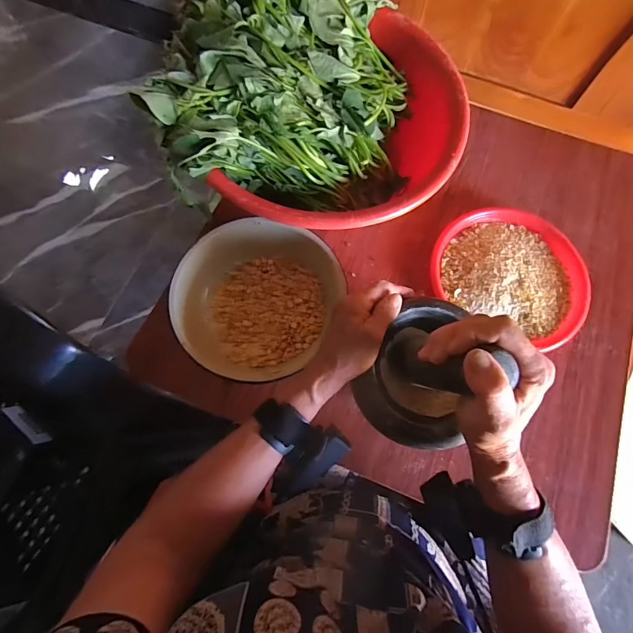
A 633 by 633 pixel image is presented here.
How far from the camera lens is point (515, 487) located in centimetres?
28.8

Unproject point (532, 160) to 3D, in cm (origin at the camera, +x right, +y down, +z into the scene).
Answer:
(33.4, -24.2, 55.2)

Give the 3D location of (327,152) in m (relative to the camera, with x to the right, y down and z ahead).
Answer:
(0.014, -0.194, 0.433)

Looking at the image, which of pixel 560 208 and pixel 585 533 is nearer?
pixel 585 533

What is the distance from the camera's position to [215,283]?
466 mm

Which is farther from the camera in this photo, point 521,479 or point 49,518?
point 49,518

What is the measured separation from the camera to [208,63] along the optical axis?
0.390m

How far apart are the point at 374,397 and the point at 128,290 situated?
797 mm

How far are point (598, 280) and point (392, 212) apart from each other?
327 mm

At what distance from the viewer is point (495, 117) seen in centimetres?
56.8

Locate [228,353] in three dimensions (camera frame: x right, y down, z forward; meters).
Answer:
(-0.100, 0.041, 0.444)

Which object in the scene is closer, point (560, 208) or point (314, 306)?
point (314, 306)

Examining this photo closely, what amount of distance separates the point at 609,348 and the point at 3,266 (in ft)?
3.738

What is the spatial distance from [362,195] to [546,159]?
0.318 meters

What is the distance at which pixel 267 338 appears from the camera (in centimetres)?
45.6

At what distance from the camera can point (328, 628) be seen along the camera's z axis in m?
0.245

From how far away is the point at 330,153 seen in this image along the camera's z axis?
437 millimetres

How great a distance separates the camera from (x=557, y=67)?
0.667 m

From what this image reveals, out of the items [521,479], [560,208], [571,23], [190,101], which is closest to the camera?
[521,479]

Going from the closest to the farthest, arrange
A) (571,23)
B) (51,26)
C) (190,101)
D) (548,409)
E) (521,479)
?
1. (521,479)
2. (190,101)
3. (548,409)
4. (571,23)
5. (51,26)

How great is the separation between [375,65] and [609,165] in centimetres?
38.7

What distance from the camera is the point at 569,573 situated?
303 millimetres

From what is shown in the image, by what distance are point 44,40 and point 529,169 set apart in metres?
1.379
